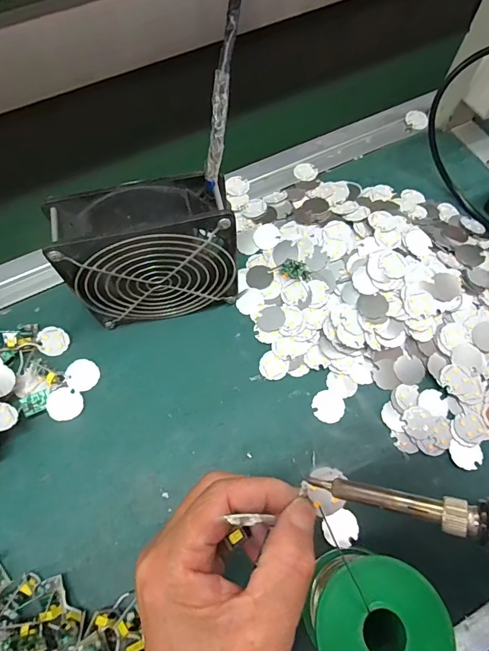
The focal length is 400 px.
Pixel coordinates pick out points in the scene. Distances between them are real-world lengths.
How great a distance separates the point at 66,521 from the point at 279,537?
190mm

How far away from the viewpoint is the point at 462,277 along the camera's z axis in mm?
341

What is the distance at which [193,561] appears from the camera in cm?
16.7

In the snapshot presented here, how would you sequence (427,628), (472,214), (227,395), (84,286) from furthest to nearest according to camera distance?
1. (472,214)
2. (227,395)
3. (84,286)
4. (427,628)

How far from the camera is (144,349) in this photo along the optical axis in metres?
0.343

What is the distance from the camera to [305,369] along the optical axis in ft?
1.080

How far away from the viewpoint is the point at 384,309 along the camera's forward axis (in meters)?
0.328

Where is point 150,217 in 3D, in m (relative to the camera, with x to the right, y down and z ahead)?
(-0.058, -0.067, 0.251)

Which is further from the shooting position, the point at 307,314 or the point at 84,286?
the point at 307,314

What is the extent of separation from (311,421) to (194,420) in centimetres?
9.2

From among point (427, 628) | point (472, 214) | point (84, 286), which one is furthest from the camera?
point (472, 214)

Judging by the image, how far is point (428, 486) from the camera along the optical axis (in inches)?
11.64

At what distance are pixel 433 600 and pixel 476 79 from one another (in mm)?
422

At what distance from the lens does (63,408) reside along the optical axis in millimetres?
312

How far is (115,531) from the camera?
0.942 ft

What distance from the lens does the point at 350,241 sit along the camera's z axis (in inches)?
13.77

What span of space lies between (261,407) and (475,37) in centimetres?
37.6

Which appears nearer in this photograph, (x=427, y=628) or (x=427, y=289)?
(x=427, y=628)

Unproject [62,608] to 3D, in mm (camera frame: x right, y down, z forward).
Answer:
(-118, 183, 261)

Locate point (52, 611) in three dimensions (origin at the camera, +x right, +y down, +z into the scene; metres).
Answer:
(-0.123, 0.184, 0.259)

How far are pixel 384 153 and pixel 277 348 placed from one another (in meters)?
0.255

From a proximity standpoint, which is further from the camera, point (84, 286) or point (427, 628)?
point (84, 286)

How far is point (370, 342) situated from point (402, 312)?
3.6 cm
